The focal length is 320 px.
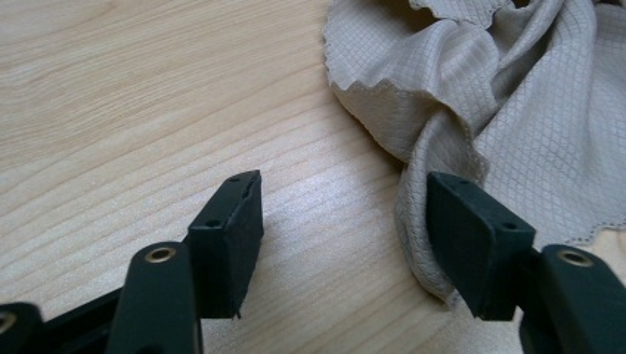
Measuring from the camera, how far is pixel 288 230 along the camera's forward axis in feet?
0.357

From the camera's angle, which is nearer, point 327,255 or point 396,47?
point 327,255

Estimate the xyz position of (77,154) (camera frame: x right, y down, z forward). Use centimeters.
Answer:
(-9.2, -0.9, 12.4)

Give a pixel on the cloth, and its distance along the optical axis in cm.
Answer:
[516, 111], 10.3 cm

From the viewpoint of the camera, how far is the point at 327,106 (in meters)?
0.138

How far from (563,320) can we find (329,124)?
0.326ft

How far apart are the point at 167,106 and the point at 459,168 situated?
0.118 m

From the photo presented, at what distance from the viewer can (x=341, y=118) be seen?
0.441 ft

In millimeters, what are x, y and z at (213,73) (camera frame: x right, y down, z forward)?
(-46, -48, 148)

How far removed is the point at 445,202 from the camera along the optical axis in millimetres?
82

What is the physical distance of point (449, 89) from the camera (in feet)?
0.332

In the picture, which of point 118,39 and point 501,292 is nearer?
point 501,292

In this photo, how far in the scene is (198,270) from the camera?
6.8cm

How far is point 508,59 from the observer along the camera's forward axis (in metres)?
0.123

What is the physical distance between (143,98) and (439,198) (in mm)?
127

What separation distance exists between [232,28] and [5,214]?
124 mm

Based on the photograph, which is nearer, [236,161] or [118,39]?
[236,161]

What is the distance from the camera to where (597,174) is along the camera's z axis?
0.104m
